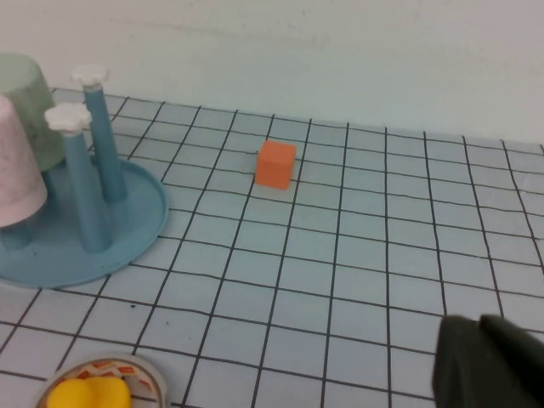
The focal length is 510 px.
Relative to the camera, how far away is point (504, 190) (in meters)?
0.574

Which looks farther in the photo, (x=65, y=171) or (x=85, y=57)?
(x=85, y=57)

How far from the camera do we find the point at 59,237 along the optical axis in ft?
1.547

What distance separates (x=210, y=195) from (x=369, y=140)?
22.2 centimetres

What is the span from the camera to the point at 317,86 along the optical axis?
637 mm

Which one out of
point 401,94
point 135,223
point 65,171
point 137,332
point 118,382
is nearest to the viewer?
point 118,382

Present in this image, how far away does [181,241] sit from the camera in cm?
48.1

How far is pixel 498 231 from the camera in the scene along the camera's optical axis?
1.714 ft

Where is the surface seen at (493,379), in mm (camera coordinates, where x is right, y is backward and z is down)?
(37, -85, 28)

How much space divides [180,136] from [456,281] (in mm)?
346

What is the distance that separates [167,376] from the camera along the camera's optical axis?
374mm

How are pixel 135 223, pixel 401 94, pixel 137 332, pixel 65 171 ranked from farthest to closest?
pixel 401 94
pixel 65 171
pixel 135 223
pixel 137 332

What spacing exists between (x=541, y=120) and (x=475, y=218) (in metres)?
0.194

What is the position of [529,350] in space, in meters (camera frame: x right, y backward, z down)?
(0.048, -0.095, 0.026)

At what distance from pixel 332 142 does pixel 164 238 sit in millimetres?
252

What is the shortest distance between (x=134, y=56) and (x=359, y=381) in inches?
18.49

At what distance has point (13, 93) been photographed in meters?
0.402

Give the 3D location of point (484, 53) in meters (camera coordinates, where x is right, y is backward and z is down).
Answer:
(0.249, -0.588, -0.178)

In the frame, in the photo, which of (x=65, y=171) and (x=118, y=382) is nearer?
(x=118, y=382)

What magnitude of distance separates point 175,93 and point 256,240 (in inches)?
10.84

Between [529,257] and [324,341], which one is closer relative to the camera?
[324,341]

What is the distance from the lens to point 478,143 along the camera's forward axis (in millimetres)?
645

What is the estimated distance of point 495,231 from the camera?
0.522m
